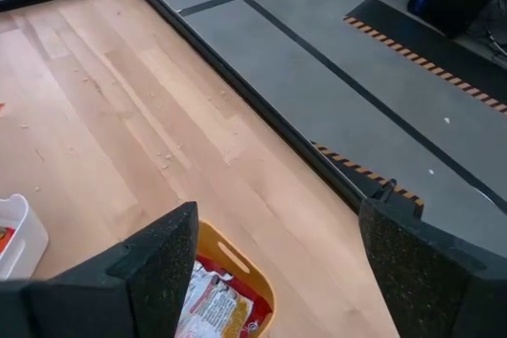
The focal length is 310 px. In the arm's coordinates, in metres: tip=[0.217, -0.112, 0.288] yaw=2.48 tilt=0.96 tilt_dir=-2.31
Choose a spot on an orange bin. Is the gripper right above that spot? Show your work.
Orange bin: pixel (217, 248)
Spot straight below the gripper: (231, 322)
Offset right in the picture ≈ -0.020 m
Offset up in the picture ≈ 0.074 m
Picture right, in the arm's axes = (cos(yaw), sin(yaw)) = (cos(2.48), sin(2.48)) = (-0.789, 0.614)
Picture up, in the arm's axes = (-sin(yaw), cos(yaw)) = (-0.614, -0.789)
Move = offset right · picture right + offset up · picture up = -0.020 · (-0.789, 0.614) + 0.074 · (-0.614, -0.789) = (-0.030, -0.071) m
New position = tip + move = (0.217, -0.112) + (-0.030, -0.071) = (0.187, -0.183) m
Distance to move = √((-0.030)² + (-0.071)²) = 0.077 m
Lined up (within 0.02 m)? 0.077 ≥ 0.02, so no
